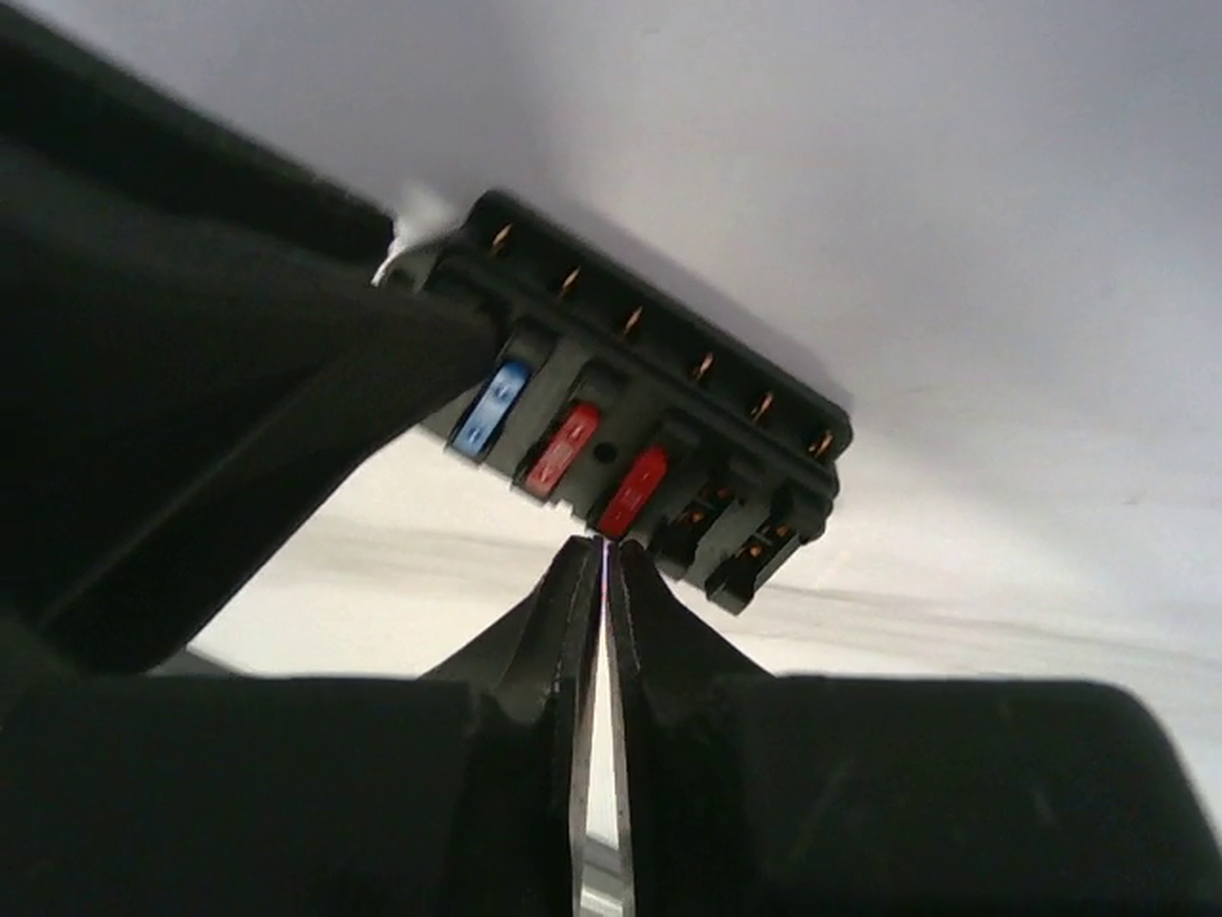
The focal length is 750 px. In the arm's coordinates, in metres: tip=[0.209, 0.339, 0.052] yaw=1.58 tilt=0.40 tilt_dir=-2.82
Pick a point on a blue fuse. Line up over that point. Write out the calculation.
Blue fuse: pixel (499, 396)
Going straight down, the gripper lands at: (597, 521)
Gap right in the picture ≈ -0.020 m
Gap up in the picture ≈ 0.028 m
Picture right, in the arm's axes = (cos(yaw), sin(yaw)) = (cos(1.58), sin(1.58)) = (-0.009, 1.000)
Picture up, in the arm's axes = (-sin(yaw), cos(yaw)) = (-1.000, -0.009)
Move = gap right × picture right + gap up × picture up = -0.020 × (-0.009, 1.000) + 0.028 × (-1.000, -0.009) = (-0.028, -0.020) m
Target = tip + move = (0.209, 0.339) + (-0.028, -0.020) = (0.181, 0.319) m
Distance to move = √((-0.028)² + (-0.020)²) = 0.034 m
Lined up before moving (within 0.02 m)? 0.034 ≥ 0.02, so no
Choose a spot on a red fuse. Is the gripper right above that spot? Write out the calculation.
Red fuse: pixel (583, 419)
Going straight down, the gripper lands at: (597, 521)
Gap right in the picture ≈ -0.003 m
Gap up in the picture ≈ 0.023 m
Picture right, in the arm's axes = (cos(yaw), sin(yaw)) = (cos(1.58), sin(1.58)) = (-0.009, 1.000)
Picture up, in the arm's axes = (-sin(yaw), cos(yaw)) = (-1.000, -0.009)
Move = gap right × picture right + gap up × picture up = -0.003 × (-0.009, 1.000) + 0.023 × (-1.000, -0.009) = (-0.023, -0.003) m
Target = tip + move = (0.209, 0.339) + (-0.023, -0.003) = (0.186, 0.336) m
Distance to move = √((-0.023)² + (-0.003)²) = 0.023 m
Lined up (within 0.02 m)? 0.023 ≥ 0.02, so no
